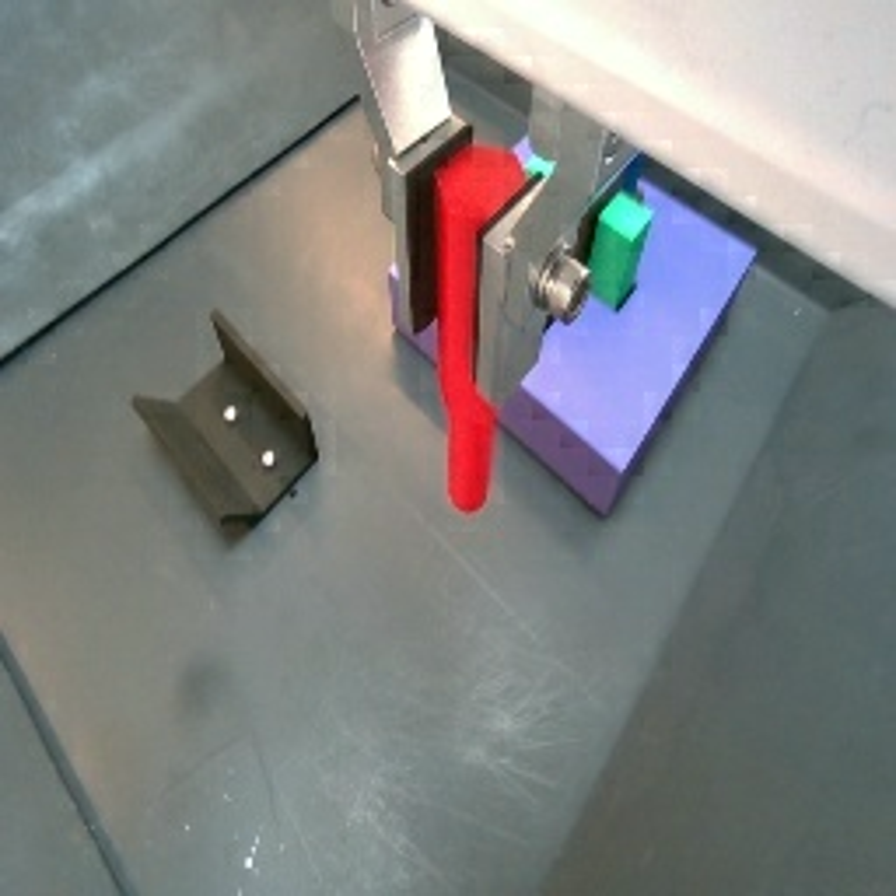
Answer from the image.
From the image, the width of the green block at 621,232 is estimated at 3.6 cm.
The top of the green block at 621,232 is 10.8 cm above the tabletop.
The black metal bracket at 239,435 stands 4.5 cm high.
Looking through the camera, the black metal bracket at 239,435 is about 45.1 cm away.
